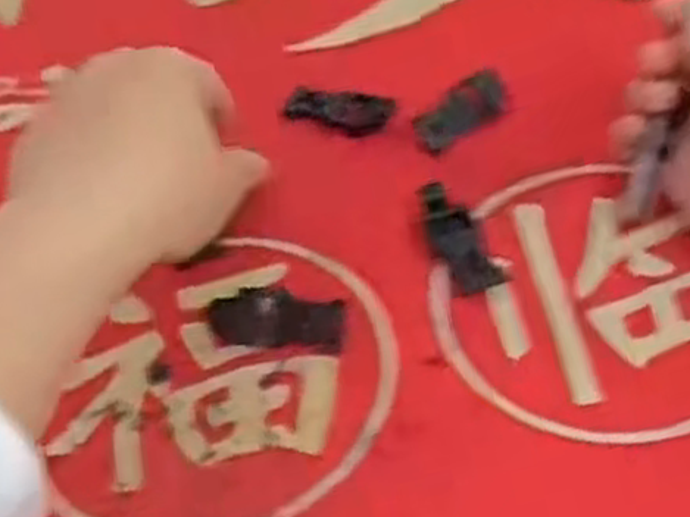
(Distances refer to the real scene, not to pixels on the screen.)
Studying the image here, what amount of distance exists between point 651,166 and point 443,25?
0.498ft

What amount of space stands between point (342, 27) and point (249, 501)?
26.7 centimetres

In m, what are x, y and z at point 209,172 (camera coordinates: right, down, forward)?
(-0.045, -0.028, 0.368)

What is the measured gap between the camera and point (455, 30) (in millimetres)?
532

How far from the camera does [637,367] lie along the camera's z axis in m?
0.40

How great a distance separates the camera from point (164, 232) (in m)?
0.35

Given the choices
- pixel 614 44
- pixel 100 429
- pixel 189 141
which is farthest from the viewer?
pixel 614 44

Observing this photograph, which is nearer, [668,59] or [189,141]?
[189,141]

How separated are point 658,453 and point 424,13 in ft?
0.88

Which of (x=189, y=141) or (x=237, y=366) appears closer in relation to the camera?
(x=189, y=141)

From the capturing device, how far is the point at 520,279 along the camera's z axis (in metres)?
0.42

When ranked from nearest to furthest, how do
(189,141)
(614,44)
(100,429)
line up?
(189,141) → (100,429) → (614,44)

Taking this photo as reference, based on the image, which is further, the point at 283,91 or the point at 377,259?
the point at 283,91

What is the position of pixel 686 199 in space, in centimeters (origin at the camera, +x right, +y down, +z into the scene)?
(13.5, -2.4, 42.6)

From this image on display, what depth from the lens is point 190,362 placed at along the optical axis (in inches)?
16.45

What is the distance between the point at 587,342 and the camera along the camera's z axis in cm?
40.3

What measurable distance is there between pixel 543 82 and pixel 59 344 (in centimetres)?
25.8

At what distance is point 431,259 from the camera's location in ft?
1.43

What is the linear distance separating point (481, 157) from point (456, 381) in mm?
115

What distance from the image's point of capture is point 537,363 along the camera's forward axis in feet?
1.31

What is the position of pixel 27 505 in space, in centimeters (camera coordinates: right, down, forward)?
(-8.1, 6.3, 28.8)

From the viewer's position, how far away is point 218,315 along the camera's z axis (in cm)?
42.6

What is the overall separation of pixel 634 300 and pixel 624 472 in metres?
0.07
